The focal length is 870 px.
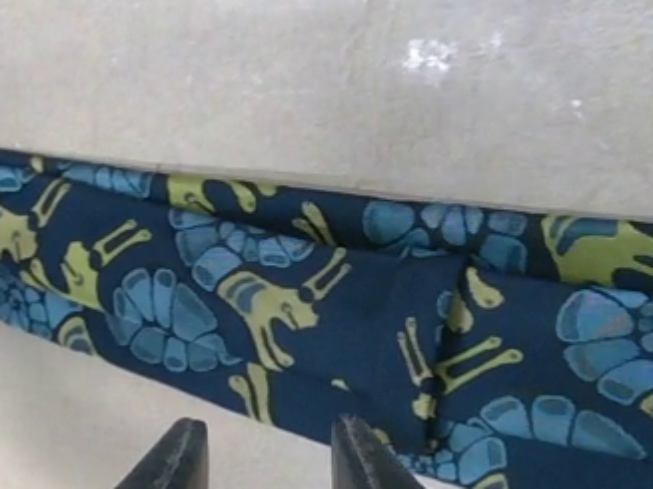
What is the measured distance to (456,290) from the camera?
18.2 centimetres

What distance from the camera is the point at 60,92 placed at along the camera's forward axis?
245 mm

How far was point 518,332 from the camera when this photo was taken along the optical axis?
0.176 m

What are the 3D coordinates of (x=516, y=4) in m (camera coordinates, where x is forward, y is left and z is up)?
(0.179, -0.037, 0.046)

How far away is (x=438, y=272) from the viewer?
18.3 cm

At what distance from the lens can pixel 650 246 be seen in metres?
0.168

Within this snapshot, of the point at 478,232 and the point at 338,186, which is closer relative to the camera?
the point at 478,232

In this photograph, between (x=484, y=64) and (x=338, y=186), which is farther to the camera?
(x=338, y=186)

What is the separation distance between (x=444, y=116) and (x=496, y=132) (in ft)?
0.039

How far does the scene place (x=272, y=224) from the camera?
0.693 feet

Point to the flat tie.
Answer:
(614,354)

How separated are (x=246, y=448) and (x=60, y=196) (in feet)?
0.283

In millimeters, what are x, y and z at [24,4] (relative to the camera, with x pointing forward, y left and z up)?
(245, 84, 66)

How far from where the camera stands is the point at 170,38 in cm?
22.3

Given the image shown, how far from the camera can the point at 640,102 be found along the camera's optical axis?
6.74 inches

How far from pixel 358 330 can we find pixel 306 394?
0.024 m

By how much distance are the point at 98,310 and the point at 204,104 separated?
63 mm

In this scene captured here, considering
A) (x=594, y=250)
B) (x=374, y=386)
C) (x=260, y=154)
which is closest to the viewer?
(x=594, y=250)
